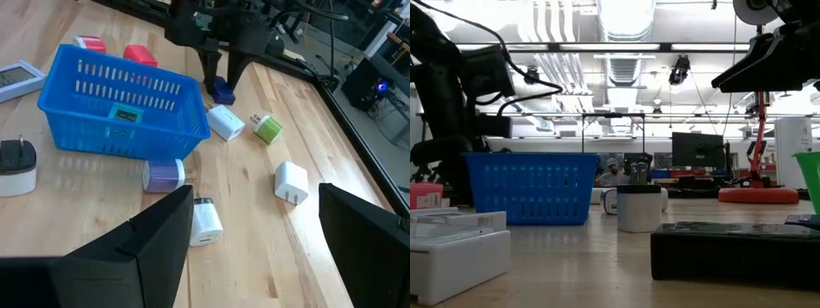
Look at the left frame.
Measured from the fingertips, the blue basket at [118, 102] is 29.5 centimetres away.
